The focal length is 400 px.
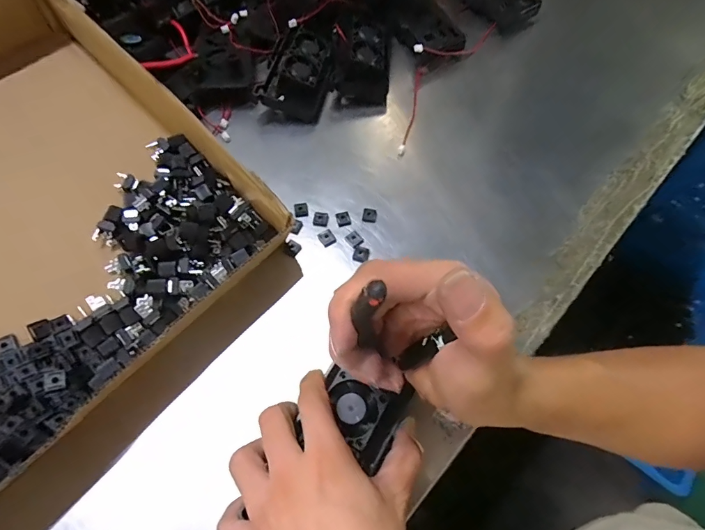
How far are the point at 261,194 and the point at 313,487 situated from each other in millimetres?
226

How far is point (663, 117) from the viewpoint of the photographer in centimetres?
47.2

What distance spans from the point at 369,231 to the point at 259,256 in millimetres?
106

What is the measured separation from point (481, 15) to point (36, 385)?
2.120 ft

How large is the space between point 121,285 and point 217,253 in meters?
0.077

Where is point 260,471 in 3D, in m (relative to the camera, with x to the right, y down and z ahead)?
(-0.054, 0.121, 0.236)

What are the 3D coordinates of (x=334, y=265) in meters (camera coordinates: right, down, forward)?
(-0.017, 0.000, 0.368)

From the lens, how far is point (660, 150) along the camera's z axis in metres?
0.445

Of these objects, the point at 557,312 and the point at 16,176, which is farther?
the point at 16,176

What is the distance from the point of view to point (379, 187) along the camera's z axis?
40.6 cm

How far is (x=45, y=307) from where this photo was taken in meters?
0.516

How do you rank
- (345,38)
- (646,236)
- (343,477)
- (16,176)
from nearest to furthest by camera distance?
(343,477)
(345,38)
(16,176)
(646,236)

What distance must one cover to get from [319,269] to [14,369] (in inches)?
9.40

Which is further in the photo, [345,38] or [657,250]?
[657,250]

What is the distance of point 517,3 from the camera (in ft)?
1.750

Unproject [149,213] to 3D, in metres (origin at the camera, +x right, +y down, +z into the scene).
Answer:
(-0.172, -0.044, 0.340)

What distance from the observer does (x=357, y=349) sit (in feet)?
0.631

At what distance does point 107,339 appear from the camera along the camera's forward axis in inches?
12.04

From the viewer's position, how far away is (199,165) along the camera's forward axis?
0.365m

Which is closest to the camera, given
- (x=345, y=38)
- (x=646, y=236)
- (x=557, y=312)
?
(x=557, y=312)

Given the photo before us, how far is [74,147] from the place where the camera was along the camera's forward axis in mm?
594

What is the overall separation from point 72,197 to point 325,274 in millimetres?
456

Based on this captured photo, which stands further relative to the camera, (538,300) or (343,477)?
(538,300)
